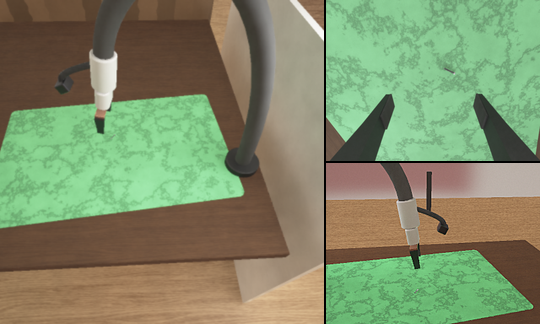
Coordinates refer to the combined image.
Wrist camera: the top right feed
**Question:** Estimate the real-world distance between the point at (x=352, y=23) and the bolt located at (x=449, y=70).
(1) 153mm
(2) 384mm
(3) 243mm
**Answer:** (1) 153mm

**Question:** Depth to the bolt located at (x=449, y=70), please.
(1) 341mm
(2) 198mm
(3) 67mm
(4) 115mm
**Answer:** (2) 198mm

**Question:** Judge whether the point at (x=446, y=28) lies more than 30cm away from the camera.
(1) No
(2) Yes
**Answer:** (1) No

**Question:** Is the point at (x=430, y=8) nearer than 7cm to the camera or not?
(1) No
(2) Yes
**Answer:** (1) No

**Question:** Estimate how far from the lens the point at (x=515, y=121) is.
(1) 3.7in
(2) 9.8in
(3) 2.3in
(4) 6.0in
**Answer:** (2) 9.8in

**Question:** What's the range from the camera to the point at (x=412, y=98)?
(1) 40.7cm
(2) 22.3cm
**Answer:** (2) 22.3cm

